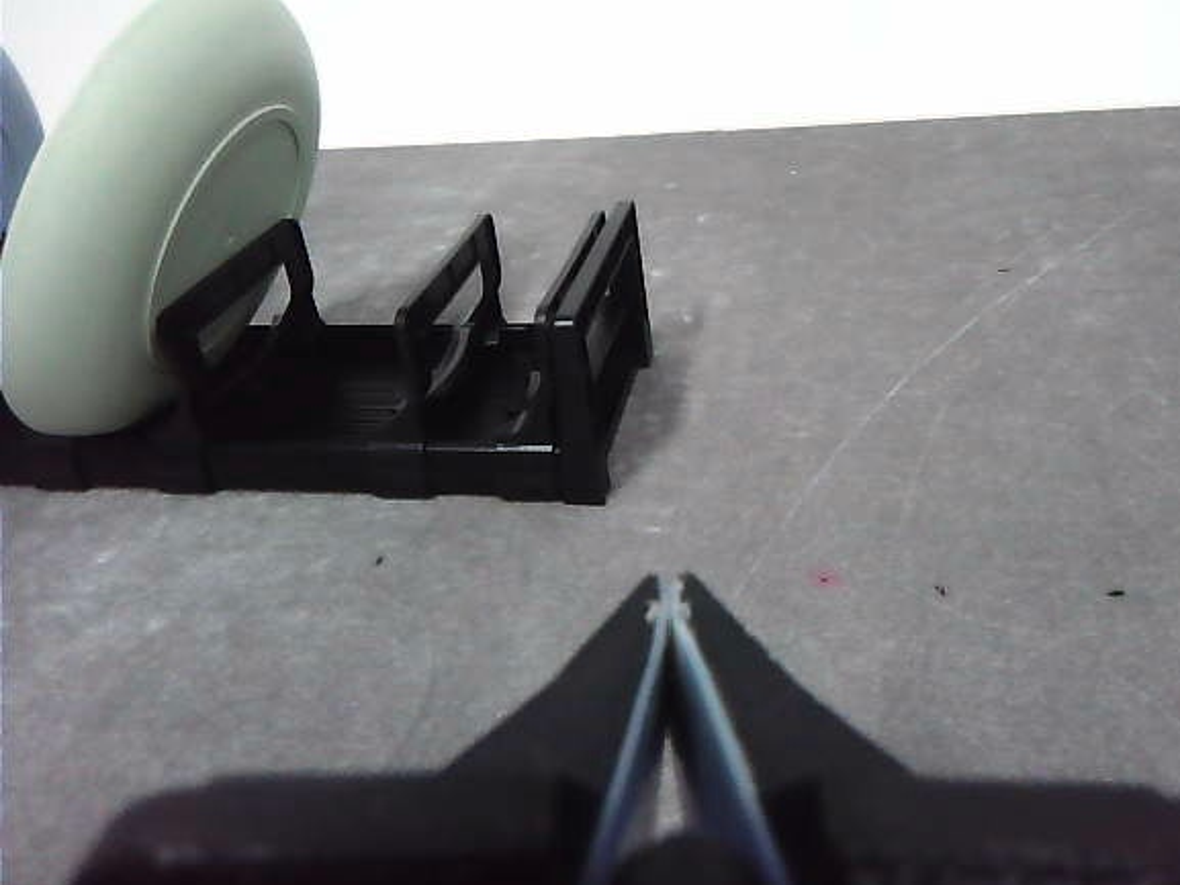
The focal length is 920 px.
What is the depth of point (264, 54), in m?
0.344
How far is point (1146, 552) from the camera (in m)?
0.305
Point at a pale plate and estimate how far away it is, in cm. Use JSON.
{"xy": [178, 152], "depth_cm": 31.1}
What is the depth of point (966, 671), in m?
0.271
